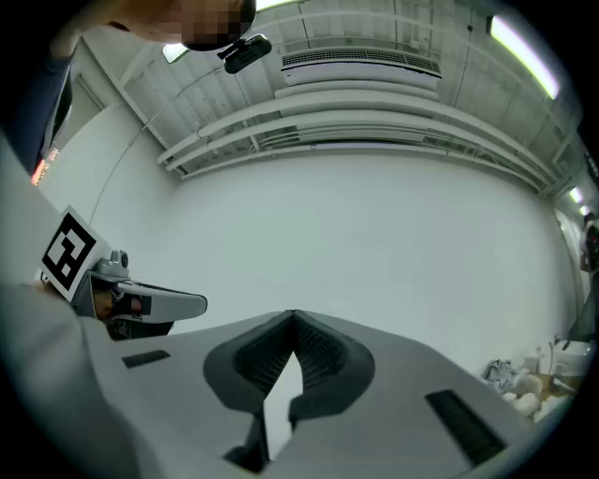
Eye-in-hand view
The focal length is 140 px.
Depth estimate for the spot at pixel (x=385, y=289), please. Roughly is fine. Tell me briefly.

Estimated at 659 millimeters.

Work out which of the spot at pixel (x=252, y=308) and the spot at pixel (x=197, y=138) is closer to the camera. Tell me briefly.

It looks like the spot at pixel (x=252, y=308) is nearer.

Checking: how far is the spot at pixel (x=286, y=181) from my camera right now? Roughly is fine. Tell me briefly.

Its depth is about 1116 millimeters.

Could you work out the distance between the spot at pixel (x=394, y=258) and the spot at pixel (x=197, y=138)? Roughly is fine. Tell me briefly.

Straight line: 1951 millimeters.

